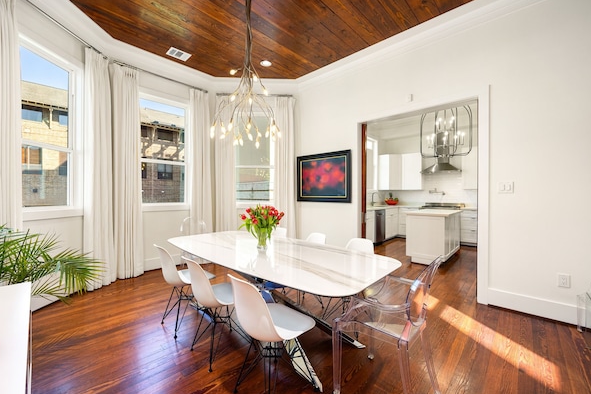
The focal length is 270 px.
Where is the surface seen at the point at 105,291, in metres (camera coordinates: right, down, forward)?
(-2.24, 1.11, 3.13)

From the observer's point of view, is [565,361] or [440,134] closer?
[565,361]

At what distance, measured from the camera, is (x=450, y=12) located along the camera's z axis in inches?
112

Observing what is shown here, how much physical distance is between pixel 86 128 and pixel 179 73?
64.4 inches

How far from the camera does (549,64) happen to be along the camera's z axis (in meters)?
2.53

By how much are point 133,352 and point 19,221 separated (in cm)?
160

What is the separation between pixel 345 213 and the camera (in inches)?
165

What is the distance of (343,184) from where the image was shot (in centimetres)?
416

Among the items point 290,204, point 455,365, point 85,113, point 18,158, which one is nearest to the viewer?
point 455,365

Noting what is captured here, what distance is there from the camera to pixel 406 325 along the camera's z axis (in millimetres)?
1570

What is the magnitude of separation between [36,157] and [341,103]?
3838mm

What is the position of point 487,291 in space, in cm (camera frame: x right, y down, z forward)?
(198, 98, 287)

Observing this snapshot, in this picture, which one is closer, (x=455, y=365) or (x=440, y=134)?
(x=455, y=365)

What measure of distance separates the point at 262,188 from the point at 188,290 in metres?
2.14

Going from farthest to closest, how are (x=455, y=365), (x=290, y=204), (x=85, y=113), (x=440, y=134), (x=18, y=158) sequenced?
(x=440, y=134), (x=290, y=204), (x=85, y=113), (x=18, y=158), (x=455, y=365)

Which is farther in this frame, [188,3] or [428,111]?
[428,111]

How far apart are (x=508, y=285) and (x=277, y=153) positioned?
3.50 meters

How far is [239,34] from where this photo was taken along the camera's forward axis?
10.5 ft

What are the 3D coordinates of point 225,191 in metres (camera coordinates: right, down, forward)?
(-1.19, -0.09, 4.56)

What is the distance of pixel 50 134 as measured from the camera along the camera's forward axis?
2892mm

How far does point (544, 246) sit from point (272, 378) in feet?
8.80

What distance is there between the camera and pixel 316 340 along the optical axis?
2.21 metres

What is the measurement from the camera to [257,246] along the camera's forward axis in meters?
2.44
